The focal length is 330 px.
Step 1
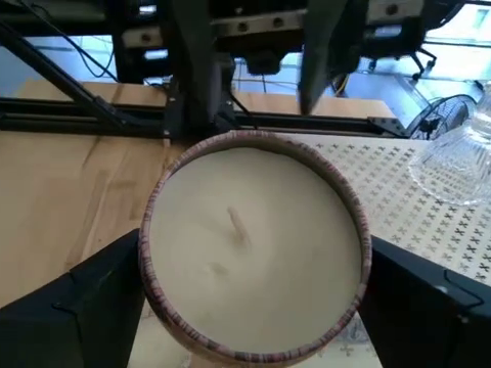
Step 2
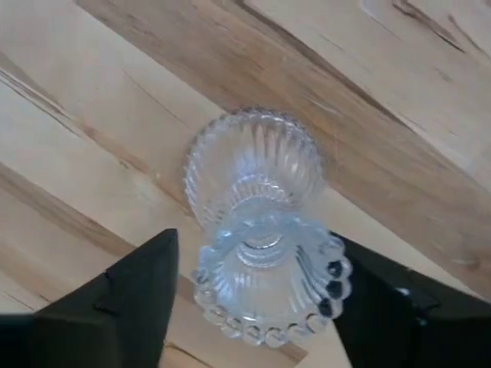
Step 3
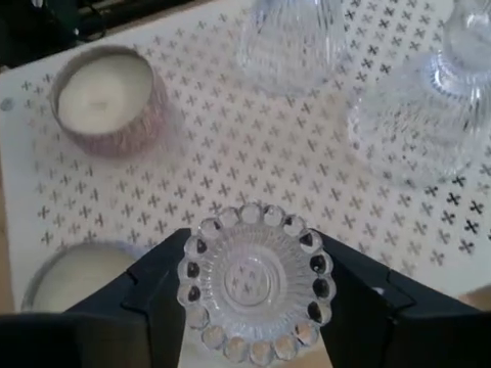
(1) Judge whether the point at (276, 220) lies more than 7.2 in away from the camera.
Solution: no
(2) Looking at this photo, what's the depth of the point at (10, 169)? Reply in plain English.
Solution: Looks like 7.7 in.
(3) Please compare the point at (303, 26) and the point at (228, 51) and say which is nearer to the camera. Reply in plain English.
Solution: Going with the point at (303, 26).
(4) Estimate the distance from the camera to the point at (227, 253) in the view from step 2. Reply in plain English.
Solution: 3.4 in.
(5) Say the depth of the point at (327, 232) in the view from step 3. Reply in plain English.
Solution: It's roughly 7.0 in from the lens.
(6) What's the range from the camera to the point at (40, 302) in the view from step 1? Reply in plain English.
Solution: It's 2.3 in away.
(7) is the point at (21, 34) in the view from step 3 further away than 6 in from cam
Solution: yes
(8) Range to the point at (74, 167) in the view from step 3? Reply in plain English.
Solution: Around 7.7 in.
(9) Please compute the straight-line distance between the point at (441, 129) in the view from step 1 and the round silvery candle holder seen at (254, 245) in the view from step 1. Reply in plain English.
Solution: It's about 67.3 in.
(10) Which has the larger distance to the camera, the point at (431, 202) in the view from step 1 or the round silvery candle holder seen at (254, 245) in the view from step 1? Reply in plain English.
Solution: The farther one is the point at (431, 202) in the view from step 1.
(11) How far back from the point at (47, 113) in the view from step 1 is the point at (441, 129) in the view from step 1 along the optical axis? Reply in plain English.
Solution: The gap is 38.6 in.
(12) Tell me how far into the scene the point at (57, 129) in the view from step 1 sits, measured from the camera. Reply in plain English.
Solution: About 21.0 in.
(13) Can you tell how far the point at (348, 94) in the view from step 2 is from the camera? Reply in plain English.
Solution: The point at (348, 94) in the view from step 2 sits about 6.2 in away.
